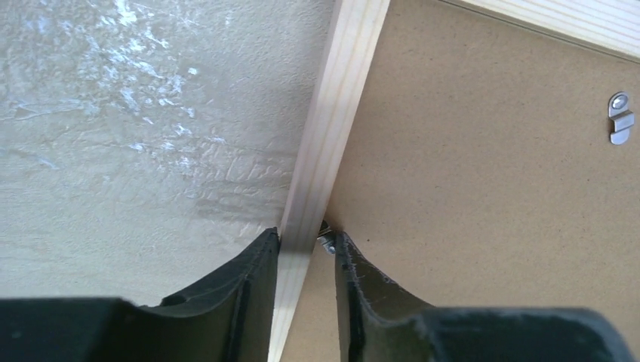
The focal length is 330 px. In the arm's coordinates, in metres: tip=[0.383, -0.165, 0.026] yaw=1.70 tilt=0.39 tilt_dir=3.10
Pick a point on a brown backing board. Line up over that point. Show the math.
Brown backing board: pixel (485, 203)
Where the gripper would land: (307, 237)
Offset right in the image ≈ 0.084 m
Offset up in the image ≈ 0.013 m
Image right, in the arm's axes = (cos(yaw), sin(yaw)) = (cos(1.70), sin(1.70)) = (-0.129, 0.992)
Image up, in the arm's axes = (-sin(yaw), cos(yaw)) = (-0.992, -0.129)
Move = offset right × image right + offset up × image up = 0.084 × (-0.129, 0.992) + 0.013 × (-0.992, -0.129) = (-0.024, 0.082) m
Target = tip + move = (0.383, -0.165) + (-0.024, 0.082) = (0.359, -0.083) m
Distance to move = √((-0.024)² + 0.082²) = 0.085 m
Already lined up (within 0.02 m)? 0.085 ≥ 0.02, so no
